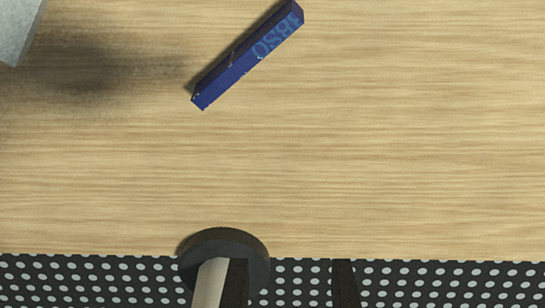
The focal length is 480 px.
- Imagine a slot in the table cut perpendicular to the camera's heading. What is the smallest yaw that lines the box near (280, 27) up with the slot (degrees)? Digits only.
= 43
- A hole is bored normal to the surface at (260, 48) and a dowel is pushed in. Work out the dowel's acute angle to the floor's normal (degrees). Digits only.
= 0
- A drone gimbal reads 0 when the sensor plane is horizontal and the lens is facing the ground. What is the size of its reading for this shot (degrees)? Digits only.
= 35
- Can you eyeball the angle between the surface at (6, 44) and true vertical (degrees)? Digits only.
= 90
